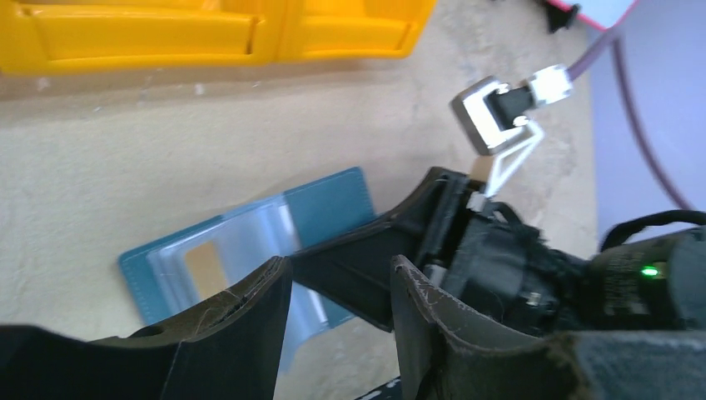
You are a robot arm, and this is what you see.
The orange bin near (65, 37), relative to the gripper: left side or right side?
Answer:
left
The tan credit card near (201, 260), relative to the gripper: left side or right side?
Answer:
left
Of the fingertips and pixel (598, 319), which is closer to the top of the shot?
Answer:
the fingertips
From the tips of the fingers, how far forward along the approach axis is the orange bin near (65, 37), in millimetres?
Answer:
63
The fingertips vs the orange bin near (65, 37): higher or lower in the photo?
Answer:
lower
